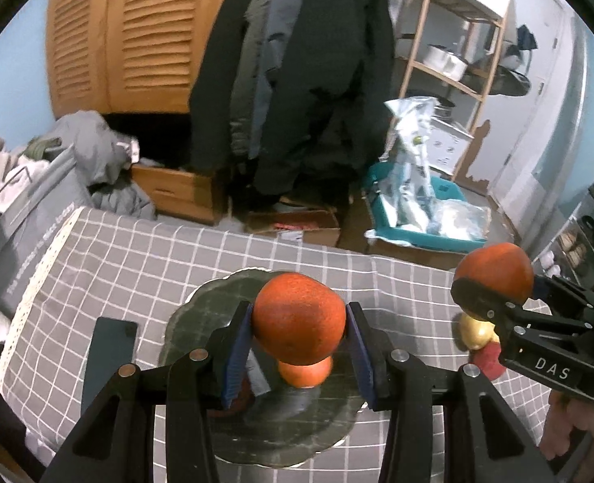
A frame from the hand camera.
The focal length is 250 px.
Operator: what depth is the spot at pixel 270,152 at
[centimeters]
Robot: 50.2 centimeters
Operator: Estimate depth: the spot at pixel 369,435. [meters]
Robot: 0.222 meters
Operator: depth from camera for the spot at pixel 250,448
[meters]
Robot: 0.208 meters
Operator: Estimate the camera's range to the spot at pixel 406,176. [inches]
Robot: 21.4 inches
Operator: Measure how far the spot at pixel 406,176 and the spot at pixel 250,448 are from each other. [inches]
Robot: 23.8 inches
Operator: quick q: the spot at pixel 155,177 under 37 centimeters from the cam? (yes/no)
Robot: no
